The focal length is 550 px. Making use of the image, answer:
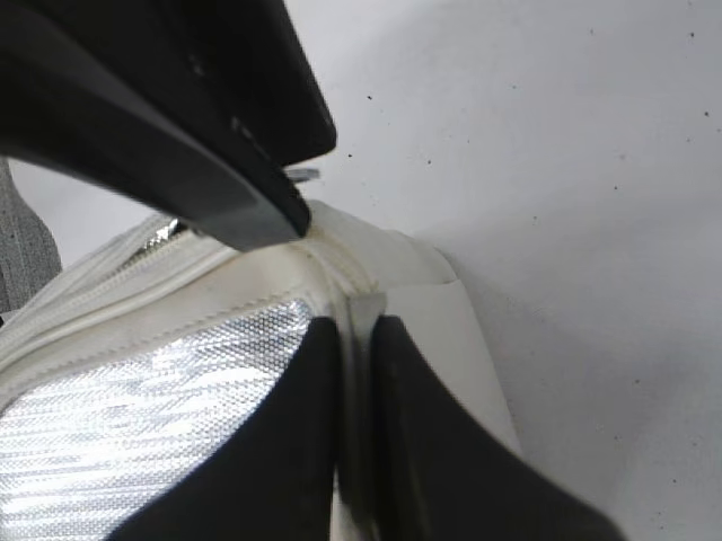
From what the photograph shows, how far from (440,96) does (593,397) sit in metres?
0.138

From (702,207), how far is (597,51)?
2.79 inches

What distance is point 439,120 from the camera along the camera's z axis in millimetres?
239

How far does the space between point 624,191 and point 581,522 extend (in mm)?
181

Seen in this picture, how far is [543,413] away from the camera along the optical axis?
0.735 ft

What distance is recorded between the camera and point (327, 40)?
257 mm

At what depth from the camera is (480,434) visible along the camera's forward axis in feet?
0.253

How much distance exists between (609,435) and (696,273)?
6.9cm

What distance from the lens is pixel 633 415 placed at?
0.696 ft

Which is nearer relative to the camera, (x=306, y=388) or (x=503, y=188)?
(x=306, y=388)

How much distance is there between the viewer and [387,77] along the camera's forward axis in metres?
0.247

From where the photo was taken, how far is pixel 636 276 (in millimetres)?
211

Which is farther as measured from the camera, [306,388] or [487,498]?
[306,388]

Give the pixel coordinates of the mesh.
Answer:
(148, 396)

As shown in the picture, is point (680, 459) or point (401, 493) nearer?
point (401, 493)

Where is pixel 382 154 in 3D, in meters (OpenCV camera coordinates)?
(0.009, -0.043, 0.248)

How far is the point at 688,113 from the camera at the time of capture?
0.204 m

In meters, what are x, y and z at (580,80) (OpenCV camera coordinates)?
(0.085, -0.066, 0.218)
